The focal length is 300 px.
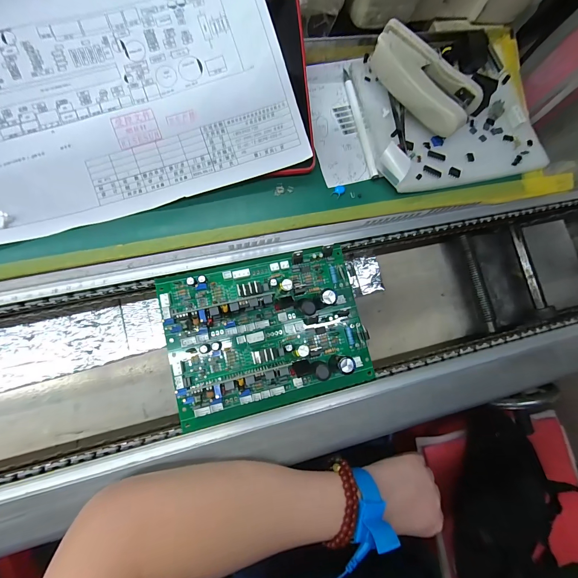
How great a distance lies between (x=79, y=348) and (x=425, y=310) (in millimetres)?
437

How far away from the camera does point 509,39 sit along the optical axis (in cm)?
34.0

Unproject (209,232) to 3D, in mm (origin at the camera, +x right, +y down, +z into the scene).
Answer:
(-72, -51, 271)

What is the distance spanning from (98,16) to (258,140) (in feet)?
0.546

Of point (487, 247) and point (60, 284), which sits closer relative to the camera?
point (60, 284)

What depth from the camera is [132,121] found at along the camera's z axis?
269mm

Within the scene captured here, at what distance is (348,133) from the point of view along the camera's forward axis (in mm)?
317

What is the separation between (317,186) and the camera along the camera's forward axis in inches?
11.84

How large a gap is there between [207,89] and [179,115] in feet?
0.113

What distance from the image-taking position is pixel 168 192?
0.273 metres

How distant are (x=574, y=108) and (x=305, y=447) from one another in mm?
696

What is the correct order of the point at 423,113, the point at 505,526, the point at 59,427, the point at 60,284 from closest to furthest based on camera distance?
the point at 60,284
the point at 423,113
the point at 59,427
the point at 505,526

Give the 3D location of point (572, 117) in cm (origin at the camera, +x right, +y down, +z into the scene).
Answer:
(48.6, -29.5, 51.7)

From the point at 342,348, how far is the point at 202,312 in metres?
0.134

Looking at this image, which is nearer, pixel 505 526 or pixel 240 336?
pixel 240 336

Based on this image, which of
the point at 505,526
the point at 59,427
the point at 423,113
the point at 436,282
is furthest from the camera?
the point at 505,526

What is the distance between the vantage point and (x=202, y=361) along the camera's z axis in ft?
0.874

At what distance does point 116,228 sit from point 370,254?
29.7cm

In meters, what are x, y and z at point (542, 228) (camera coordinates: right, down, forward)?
(0.404, -0.097, 0.481)

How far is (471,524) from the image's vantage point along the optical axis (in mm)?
518

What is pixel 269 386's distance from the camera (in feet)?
0.881

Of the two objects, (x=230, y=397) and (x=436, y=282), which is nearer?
(x=230, y=397)

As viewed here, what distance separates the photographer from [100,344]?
34.4 cm
